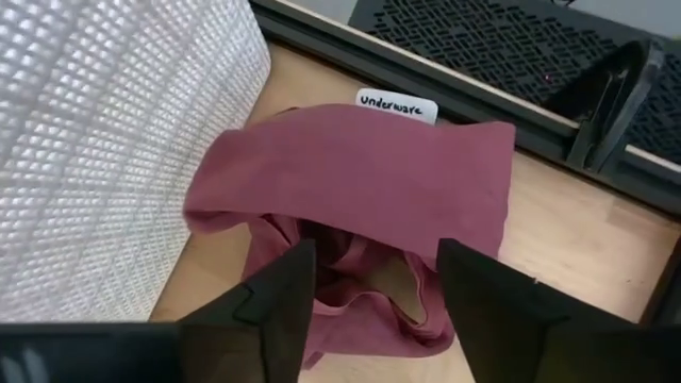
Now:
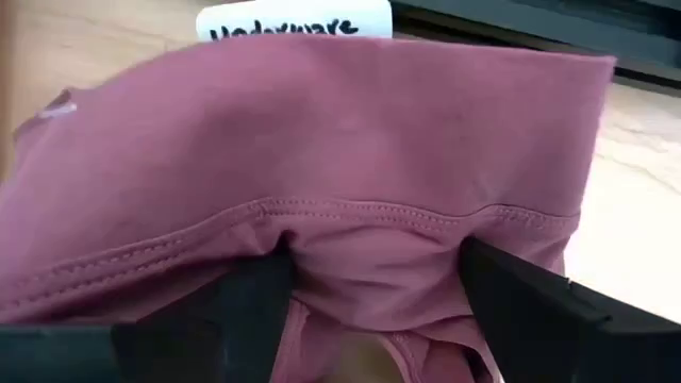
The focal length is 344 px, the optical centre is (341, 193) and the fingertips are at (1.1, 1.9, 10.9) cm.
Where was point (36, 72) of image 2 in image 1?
[273, 98]
